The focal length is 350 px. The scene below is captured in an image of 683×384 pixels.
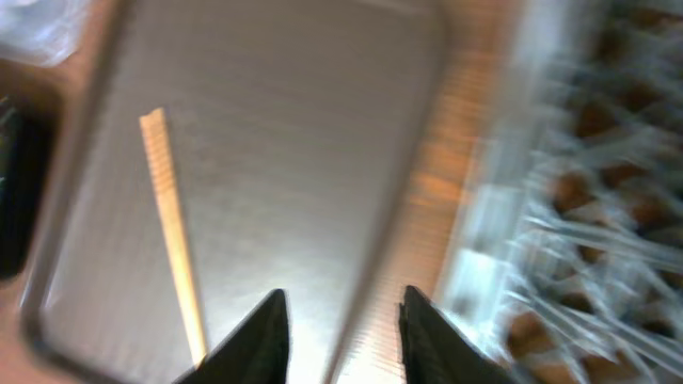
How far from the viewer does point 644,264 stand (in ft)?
0.802

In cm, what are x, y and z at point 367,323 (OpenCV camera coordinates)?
(2.4, 10.9, 28.2)

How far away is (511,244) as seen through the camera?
0.859ft

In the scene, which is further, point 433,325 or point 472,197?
point 472,197

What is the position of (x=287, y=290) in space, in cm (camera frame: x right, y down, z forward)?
(-4.3, 8.5, 29.3)

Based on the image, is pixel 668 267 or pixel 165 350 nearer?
pixel 668 267

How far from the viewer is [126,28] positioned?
319 mm

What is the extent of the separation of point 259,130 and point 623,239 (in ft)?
0.959

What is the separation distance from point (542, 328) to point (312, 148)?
0.226 m

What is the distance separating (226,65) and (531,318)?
1.061 feet

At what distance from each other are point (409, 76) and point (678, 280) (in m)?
0.241

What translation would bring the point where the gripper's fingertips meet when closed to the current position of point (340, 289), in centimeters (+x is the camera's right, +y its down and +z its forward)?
(0.2, 4.7, 19.1)

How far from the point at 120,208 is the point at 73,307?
0.353 ft

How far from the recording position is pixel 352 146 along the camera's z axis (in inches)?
11.29

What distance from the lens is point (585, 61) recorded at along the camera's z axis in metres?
0.255

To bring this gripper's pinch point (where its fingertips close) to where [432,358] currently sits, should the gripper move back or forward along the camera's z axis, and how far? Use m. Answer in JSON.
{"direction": "back", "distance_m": 0.033}

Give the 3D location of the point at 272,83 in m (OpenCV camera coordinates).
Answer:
(-0.057, -0.092, 0.298)

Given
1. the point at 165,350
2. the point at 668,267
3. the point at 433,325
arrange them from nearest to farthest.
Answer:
the point at 433,325, the point at 668,267, the point at 165,350

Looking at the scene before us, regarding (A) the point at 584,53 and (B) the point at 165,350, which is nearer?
(A) the point at 584,53

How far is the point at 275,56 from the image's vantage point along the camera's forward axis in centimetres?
29.8

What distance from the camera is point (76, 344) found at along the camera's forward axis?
0.325 meters

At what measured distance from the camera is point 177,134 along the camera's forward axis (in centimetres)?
31.1

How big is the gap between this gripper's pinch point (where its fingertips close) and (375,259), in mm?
191

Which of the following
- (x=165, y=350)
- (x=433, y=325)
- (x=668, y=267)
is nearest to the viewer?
(x=433, y=325)

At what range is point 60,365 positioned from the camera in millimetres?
324

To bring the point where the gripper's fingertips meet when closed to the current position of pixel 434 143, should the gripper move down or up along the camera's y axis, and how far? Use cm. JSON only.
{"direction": "up", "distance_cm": 7.3}

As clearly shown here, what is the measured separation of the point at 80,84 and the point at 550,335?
0.459m
